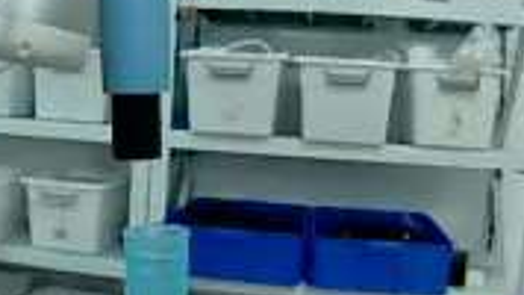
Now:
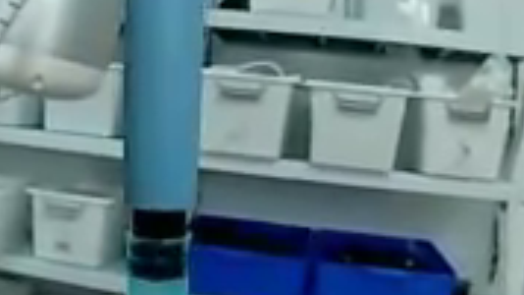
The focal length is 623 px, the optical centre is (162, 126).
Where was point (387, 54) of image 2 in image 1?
[374, 28]
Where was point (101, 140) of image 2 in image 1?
[93, 125]
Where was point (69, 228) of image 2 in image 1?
[65, 216]
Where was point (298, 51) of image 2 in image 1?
[286, 29]
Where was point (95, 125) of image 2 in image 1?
[86, 110]
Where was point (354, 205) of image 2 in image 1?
[349, 179]
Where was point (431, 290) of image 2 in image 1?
[429, 261]
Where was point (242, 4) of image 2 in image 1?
out of view
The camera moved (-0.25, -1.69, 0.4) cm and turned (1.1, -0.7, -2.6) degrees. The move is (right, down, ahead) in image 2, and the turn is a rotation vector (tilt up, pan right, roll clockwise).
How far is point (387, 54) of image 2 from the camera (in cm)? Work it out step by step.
In image 1: (374, 28)
Lens distortion: too large to triangulate
Depth by eye ≈ 206.7 cm
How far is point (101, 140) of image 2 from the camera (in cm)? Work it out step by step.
In image 1: (93, 125)
Lens distortion: small
Without the rotation = (93, 125) rotated by (-1.1, 0.7, 2.6) degrees = (101, 134)
Shift in y = 134 − 140 = -6 px, too small to triangulate
Depth by eye ≈ 188.9 cm
